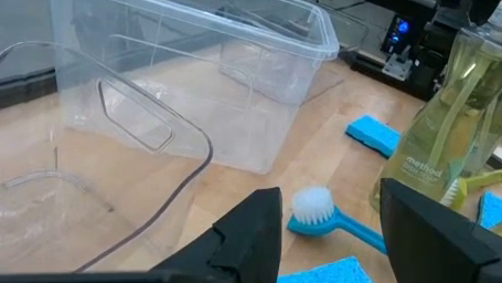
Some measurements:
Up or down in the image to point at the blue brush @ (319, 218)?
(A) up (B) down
(B)
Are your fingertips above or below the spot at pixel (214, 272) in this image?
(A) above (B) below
(A)
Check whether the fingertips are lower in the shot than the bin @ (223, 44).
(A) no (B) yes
(B)
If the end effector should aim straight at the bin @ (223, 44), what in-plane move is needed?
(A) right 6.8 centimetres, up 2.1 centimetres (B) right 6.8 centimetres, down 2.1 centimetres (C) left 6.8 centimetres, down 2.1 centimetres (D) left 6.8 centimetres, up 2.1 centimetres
(D)
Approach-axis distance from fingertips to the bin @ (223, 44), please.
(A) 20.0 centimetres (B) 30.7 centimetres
(A)
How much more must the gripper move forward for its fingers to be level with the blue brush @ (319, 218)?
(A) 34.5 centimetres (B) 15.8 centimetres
(B)
